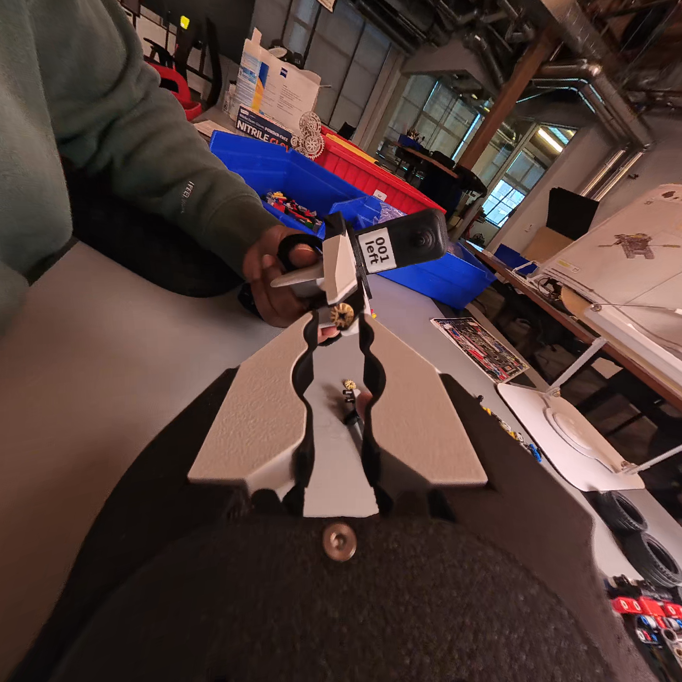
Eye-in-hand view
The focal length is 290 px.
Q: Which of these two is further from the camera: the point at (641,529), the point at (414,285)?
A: The more distant is the point at (414,285).
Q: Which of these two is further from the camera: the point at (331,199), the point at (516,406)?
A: The more distant is the point at (331,199).
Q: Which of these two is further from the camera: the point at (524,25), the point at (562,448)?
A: The more distant is the point at (524,25).
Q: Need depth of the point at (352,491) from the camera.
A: Close to 211 mm.
